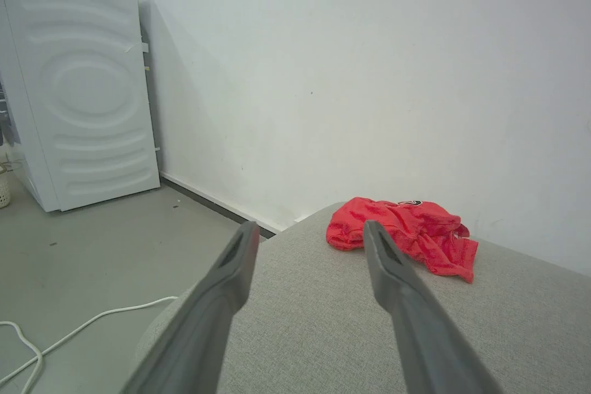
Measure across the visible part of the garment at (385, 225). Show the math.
Actual size ≈ 21.3 cm
Edge pixels: (334, 212), (476, 249)
Size in pixels = √((476 − 334)² + (249 − 212)²) = 147 px
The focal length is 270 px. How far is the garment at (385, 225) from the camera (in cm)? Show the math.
Depth = focal length × actual size ÷ size in pixels = 270 × 21.3 ÷ 147 = 39.1 cm
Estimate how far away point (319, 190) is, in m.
0.871
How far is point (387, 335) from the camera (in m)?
0.274
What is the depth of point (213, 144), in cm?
111.5
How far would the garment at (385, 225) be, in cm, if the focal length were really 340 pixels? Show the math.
Depth = focal length × actual size ÷ size in pixels = 340 × 21.3 ÷ 147 = 49.3 cm
